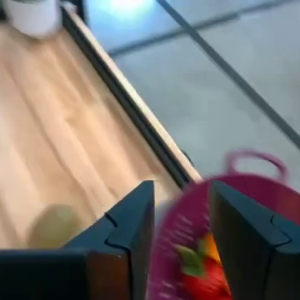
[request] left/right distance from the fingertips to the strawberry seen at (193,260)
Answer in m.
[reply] Right by 0.014 meters
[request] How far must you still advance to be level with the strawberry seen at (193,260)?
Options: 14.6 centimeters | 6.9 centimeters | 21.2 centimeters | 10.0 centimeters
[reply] 6.9 centimeters
